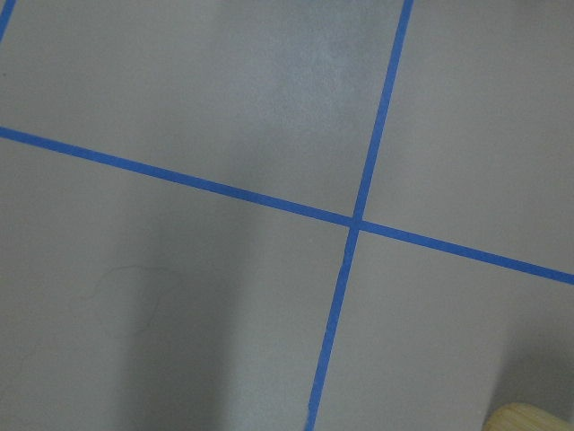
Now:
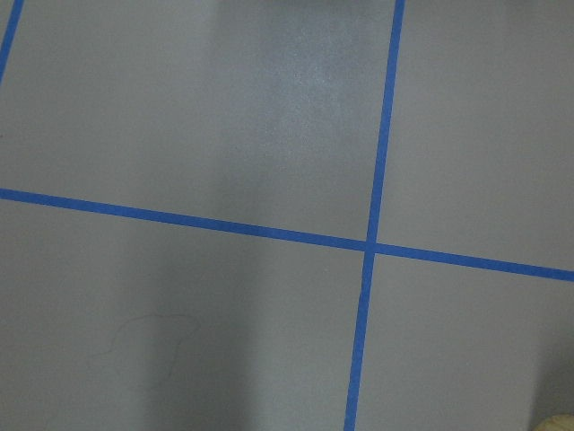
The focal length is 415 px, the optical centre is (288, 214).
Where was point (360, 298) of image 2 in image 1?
[340, 271]
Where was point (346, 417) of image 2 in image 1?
[314, 382]
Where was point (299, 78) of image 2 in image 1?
[304, 51]
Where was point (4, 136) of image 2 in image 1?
[7, 75]
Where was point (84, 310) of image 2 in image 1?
[71, 254]
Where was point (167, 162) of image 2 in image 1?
[166, 119]
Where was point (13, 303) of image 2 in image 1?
[2, 241]
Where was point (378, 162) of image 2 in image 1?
[373, 142]
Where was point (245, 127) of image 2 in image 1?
[246, 93]
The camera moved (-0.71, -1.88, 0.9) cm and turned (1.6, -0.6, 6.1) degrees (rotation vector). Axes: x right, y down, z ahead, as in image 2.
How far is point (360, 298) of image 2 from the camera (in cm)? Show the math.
In image 1: (340, 271)
Lens distortion: small
Without the rotation = (340, 271) rotated by (-1.6, 0.6, -6.1) degrees = (351, 277)
Shift in y = 277 - 298 = -21 px
Pixels from centre = 277 - 214 = 63 px
Depth = (focal length * move down - pixels from centre * move ahead) / shift = (415 * (-1.88) - 63 * 0.9) / (-21) = (-780.2 - 56.7) / (-21) = -836.9 / (-21) = 39.9 cm
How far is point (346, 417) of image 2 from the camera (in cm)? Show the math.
In image 1: (314, 382)
Lens distortion: small
Without the rotation = (314, 382) rotated by (-1.6, 0.6, -6.1) degrees = (337, 392)
Shift in y = 392 - 417 = -25 px
Pixels from centre = 392 - 214 = 178 px
Depth = (focal length * move down - pixels from centre * move ahead) / shift = (415 * (-1.88) - 178 * 0.9) / (-25) = (-780.2 - 160.2) / (-25) = -940.4 / (-25) = 37.6 cm
